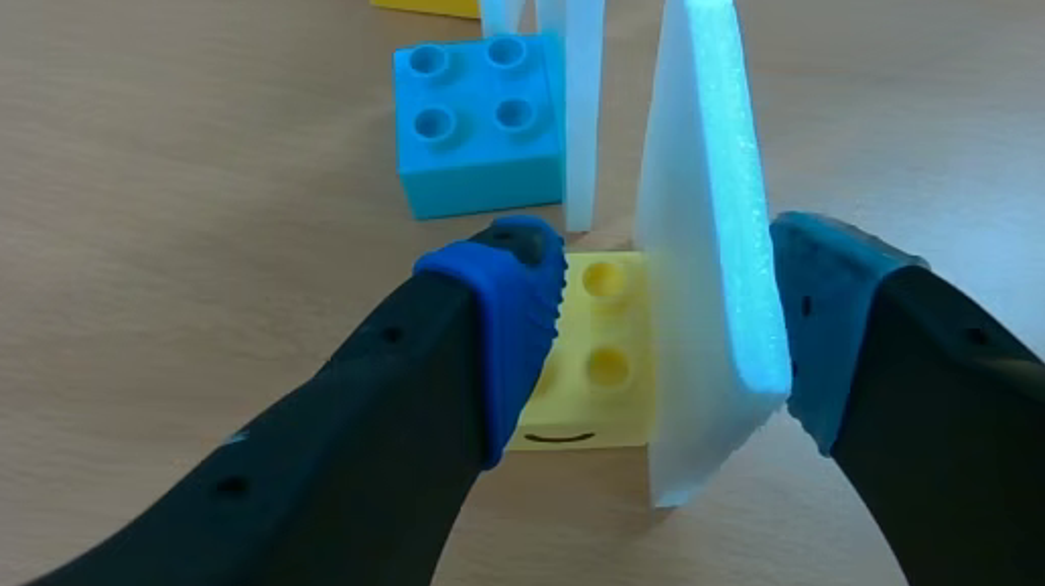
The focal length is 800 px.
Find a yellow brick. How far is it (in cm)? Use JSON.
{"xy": [593, 400], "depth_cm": 13.9}
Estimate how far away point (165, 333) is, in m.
0.155
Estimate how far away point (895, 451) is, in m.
0.108
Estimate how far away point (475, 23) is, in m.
0.197
